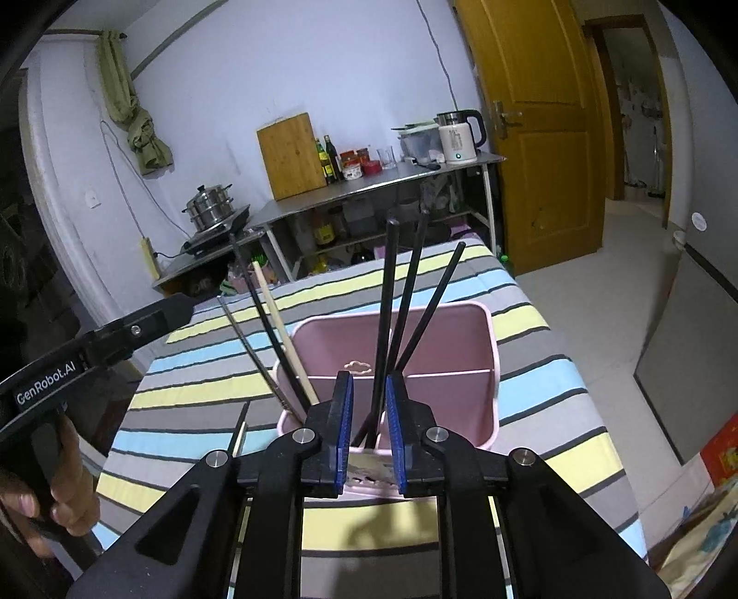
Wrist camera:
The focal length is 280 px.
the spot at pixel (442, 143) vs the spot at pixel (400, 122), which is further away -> spot at pixel (400, 122)
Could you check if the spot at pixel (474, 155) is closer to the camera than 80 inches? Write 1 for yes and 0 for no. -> 1
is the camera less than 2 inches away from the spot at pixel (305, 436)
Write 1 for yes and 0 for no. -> 0
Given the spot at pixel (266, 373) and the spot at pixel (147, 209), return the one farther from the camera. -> spot at pixel (147, 209)
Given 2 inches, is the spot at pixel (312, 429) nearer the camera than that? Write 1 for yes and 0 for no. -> 0
